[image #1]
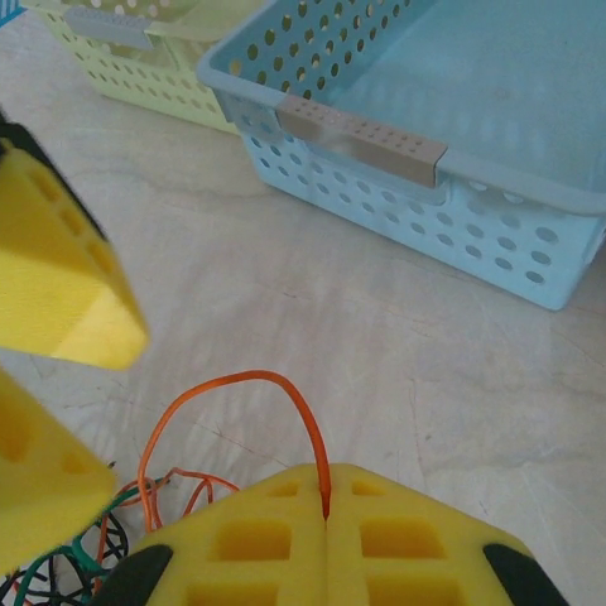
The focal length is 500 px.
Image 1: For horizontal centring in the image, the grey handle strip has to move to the left.
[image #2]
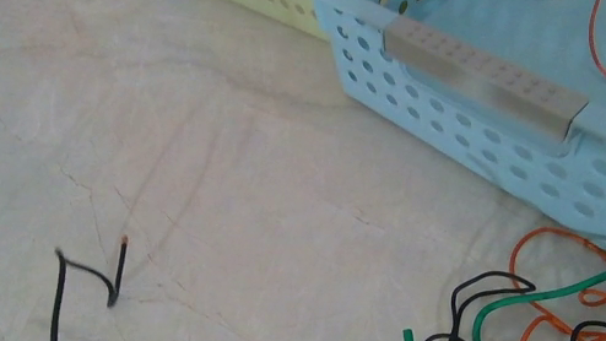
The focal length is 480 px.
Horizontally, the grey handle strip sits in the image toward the right.
